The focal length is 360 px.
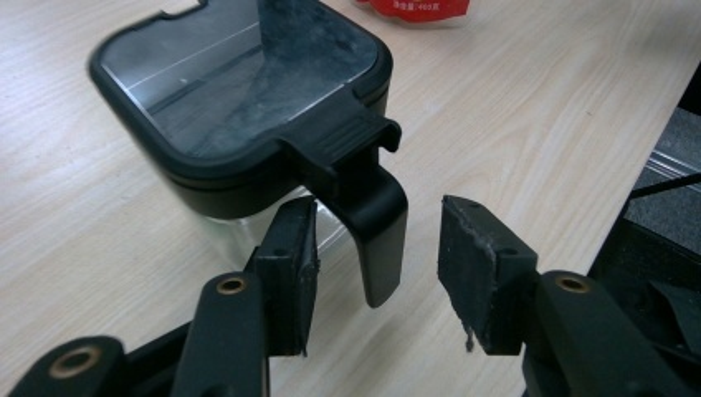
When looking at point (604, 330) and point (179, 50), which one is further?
point (179, 50)

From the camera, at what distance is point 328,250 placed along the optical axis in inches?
6.60

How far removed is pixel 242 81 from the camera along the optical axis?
11.1 cm

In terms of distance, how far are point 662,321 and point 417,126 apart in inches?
8.91

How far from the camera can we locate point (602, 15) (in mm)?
287

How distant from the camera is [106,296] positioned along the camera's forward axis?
0.509 feet

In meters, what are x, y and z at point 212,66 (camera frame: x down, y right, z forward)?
(-0.042, -0.044, 0.114)

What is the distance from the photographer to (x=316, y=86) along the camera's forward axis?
0.111m

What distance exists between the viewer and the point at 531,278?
72mm

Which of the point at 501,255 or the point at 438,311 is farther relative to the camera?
the point at 438,311

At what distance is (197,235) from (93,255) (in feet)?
0.155

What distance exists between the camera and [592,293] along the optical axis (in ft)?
0.214

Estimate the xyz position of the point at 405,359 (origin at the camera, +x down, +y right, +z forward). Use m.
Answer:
(0.064, 0.022, 0.143)

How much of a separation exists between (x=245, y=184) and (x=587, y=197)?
176 mm

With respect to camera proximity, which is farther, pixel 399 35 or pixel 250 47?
pixel 399 35

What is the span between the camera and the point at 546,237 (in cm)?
17.4

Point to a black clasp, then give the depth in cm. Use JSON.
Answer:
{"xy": [376, 215], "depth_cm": 8.4}

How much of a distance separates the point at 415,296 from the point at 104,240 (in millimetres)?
148
